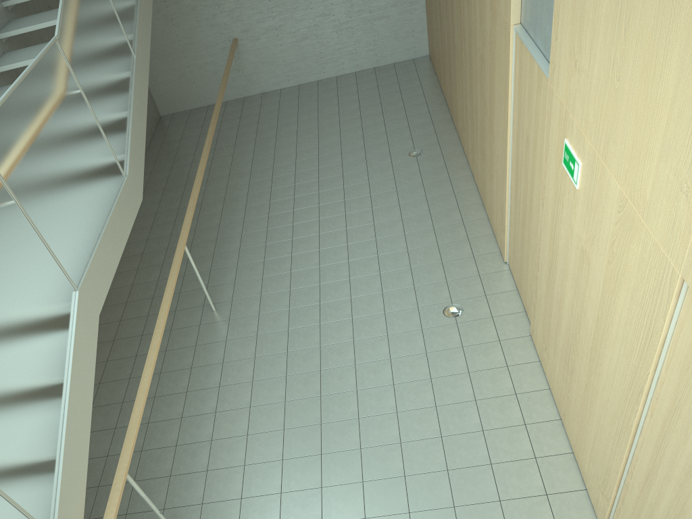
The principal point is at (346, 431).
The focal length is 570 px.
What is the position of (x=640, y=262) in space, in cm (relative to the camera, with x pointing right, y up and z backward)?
(132, 75, -256)

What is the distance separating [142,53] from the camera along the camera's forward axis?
5.48m

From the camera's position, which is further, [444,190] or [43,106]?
[444,190]

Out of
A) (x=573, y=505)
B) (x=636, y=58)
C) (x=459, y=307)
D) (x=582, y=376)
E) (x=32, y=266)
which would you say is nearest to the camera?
(x=636, y=58)

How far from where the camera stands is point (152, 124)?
9.60 meters

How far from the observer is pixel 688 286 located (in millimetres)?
2175

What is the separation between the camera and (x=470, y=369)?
4.91 meters

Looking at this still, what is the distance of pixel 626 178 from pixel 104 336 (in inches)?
210

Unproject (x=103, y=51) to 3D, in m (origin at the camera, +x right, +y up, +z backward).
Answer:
(-1.98, 3.11, -4.69)

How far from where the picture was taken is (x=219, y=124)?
9.30m

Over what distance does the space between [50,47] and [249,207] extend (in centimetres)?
361

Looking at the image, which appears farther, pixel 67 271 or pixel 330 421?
pixel 330 421

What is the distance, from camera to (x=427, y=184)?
693cm

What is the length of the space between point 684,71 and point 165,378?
4.71 m

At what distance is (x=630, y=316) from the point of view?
9.08 feet

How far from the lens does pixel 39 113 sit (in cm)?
365

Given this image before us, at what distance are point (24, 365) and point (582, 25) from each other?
337 centimetres

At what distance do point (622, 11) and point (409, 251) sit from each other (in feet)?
12.4

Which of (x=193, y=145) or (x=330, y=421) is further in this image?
(x=193, y=145)

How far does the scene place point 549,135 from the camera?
363 centimetres

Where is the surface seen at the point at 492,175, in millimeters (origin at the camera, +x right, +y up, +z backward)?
(1442, 2511, -5631)

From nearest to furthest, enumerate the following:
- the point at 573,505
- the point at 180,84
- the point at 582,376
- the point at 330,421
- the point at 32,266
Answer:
the point at 32,266 < the point at 582,376 < the point at 573,505 < the point at 330,421 < the point at 180,84

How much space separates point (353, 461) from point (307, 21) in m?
8.10
